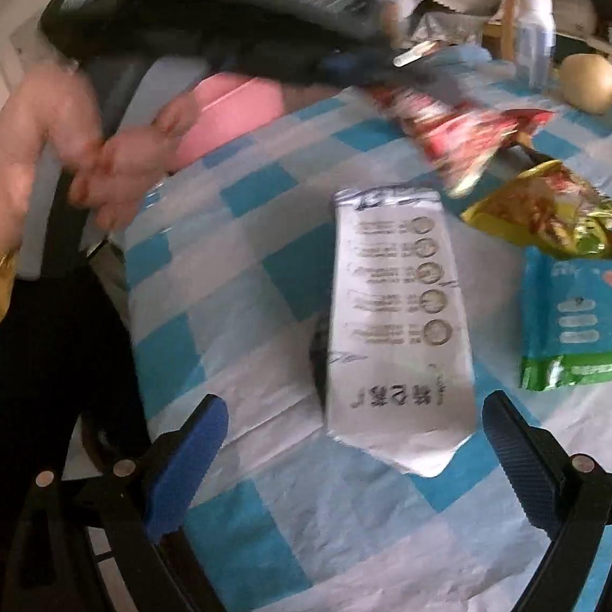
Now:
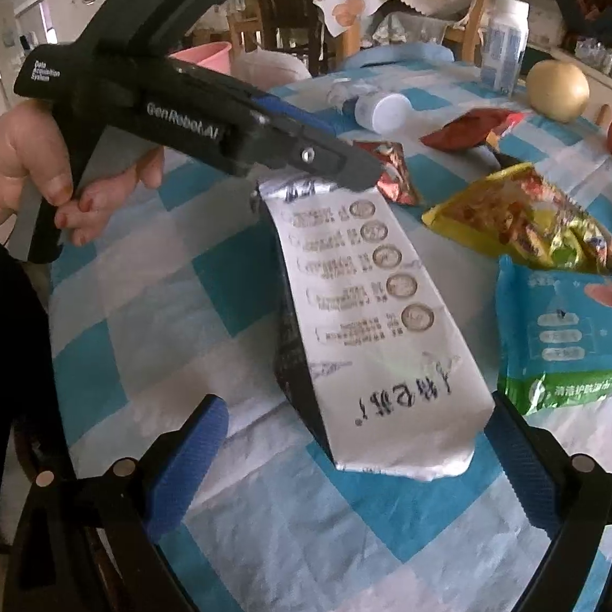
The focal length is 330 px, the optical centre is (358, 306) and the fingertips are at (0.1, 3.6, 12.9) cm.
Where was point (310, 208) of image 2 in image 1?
[375, 219]
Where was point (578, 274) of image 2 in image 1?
[600, 262]
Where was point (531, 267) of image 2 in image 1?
[556, 257]
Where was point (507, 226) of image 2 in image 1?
[534, 219]
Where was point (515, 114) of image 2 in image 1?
[542, 114]
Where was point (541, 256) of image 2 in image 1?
[567, 244]
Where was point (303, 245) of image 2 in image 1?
[358, 251]
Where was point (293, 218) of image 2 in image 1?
[358, 225]
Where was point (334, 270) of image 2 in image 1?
[379, 277]
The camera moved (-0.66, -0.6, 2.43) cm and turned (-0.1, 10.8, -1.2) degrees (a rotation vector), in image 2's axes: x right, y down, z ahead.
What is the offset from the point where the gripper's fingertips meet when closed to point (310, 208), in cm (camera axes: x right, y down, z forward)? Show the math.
In image 1: (375, 219)
Lens distortion: small
With the camera's turn undone = (375, 219) rotated by (0.1, -10.8, 1.2) degrees = (314, 217)
Parallax in y = 217 - 208 = 9 px, too small to triangulate
Estimated depth ~ 13.6 cm
Right of the camera ~ -2.1 cm
Down from the camera ~ -4.2 cm
Offset = (right, down, depth) - fingertips = (-2.1, -4.2, 13.6) - (0.1, 3.6, 12.9) = (-2.2, -7.8, 0.7) cm
Is that point where the fingertips would close? no
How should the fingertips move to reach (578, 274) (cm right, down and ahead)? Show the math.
In image 1: (600, 262)
Lens distortion: too large to triangulate
Estimated depth ~ 12.4 cm
Right of the camera ~ 9.9 cm
Down from the camera ~ -1.4 cm
Offset = (right, down, depth) - fingertips = (9.9, -1.4, 12.4) - (0.1, 3.6, 12.9) = (9.8, -5.0, -0.5) cm
Is that point where the fingertips would close? no
